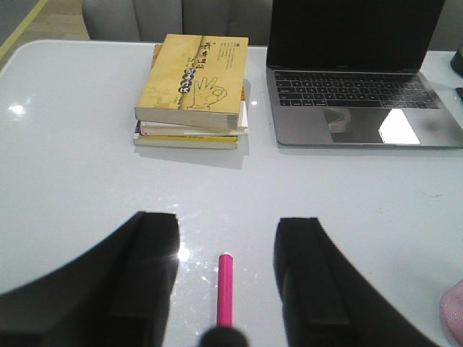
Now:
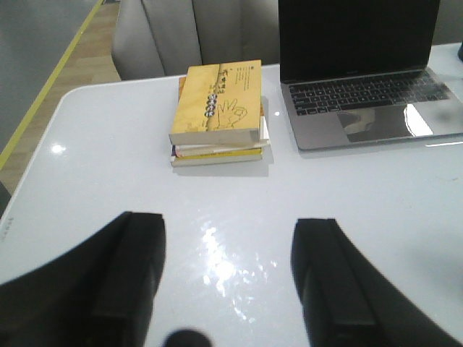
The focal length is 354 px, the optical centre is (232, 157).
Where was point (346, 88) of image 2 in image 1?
[335, 83]
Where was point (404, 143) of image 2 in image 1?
[390, 150]
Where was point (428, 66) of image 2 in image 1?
[421, 72]
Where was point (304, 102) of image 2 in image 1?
[289, 91]
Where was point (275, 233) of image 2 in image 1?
[242, 234]
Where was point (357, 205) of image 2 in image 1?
[333, 212]
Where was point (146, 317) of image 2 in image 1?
on the gripper
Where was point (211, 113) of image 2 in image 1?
[186, 90]
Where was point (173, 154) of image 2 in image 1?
[137, 131]
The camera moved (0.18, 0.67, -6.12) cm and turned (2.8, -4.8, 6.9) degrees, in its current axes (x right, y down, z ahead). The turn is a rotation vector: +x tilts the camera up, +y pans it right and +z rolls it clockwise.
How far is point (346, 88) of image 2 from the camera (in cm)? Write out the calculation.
In image 1: (335, 83)
Lens distortion: small
Without the rotation = (335, 83) rotated by (-2.8, 4.8, -6.9) degrees = (358, 85)
Shift in x = 358 − 346 = 12 px
Pixels from centre = 358 − 232 = 126 px
Depth = (focal length × move right − pixels from centre × move ahead) ÷ shift = (354 × 0.18 − 126 × (-6.12)) ÷ 12 = (63.72 − (-771.12)) ÷ 12 = 834.84 ÷ 12 = 69.6 cm
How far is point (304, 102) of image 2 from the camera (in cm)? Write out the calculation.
In image 1: (289, 91)
Lens distortion: small
Without the rotation = (289, 91) rotated by (-2.8, 4.8, -6.9) degrees = (312, 100)
Shift in x = 312 − 304 = 8 px, too small to triangulate
Estimated depth ≈ 68.1 cm
